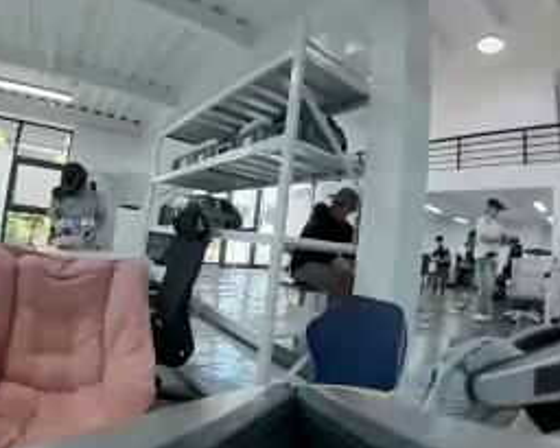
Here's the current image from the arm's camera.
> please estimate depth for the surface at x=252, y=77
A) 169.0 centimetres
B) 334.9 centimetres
A)
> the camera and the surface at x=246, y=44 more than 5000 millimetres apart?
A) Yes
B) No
B)
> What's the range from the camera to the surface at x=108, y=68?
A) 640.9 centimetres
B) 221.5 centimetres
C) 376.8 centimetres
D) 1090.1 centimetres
C)
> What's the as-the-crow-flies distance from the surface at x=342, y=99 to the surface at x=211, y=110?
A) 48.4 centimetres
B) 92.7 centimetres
B)
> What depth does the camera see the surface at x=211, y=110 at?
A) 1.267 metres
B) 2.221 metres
B)
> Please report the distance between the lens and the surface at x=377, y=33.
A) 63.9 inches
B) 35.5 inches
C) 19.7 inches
A)
